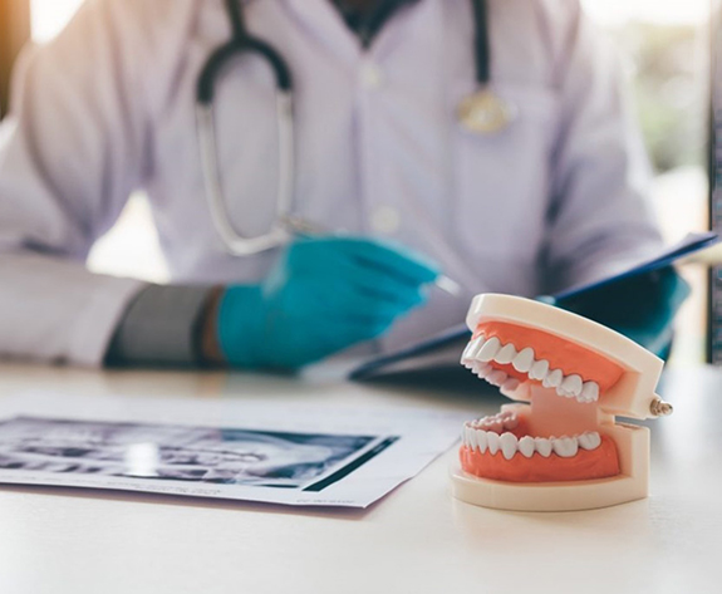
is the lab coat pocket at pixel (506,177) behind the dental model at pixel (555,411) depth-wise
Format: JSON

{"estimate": true}

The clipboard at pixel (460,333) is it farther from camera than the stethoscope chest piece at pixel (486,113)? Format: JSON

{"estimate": false}

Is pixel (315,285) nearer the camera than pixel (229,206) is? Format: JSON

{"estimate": true}

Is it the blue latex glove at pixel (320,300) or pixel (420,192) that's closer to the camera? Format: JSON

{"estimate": "blue latex glove at pixel (320,300)"}

